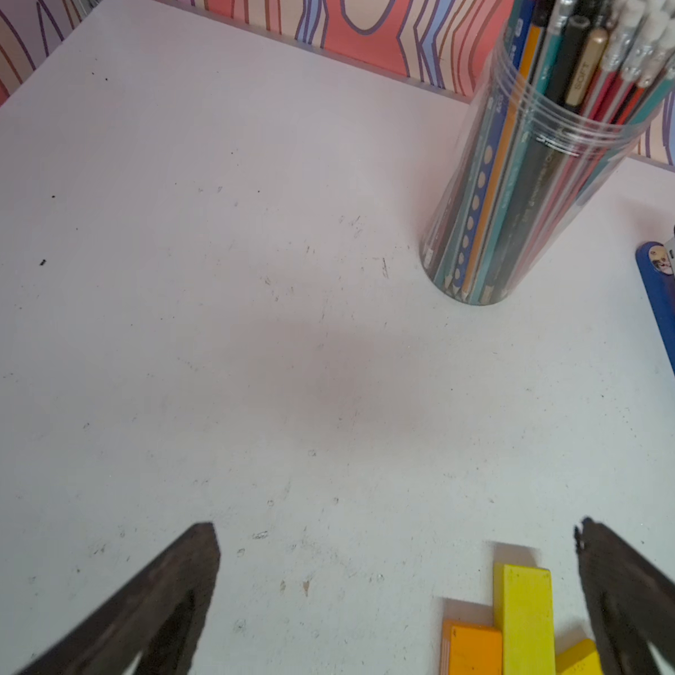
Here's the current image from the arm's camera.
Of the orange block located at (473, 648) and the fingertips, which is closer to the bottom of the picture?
the orange block located at (473, 648)
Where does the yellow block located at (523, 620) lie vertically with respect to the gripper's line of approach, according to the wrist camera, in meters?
down by 0.131
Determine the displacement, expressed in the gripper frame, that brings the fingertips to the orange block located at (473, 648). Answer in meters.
right by 0.040, then down by 0.132, then forward by 0.041
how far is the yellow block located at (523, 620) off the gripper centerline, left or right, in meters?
right by 0.069
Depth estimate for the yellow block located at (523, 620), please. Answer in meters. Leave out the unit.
0.201
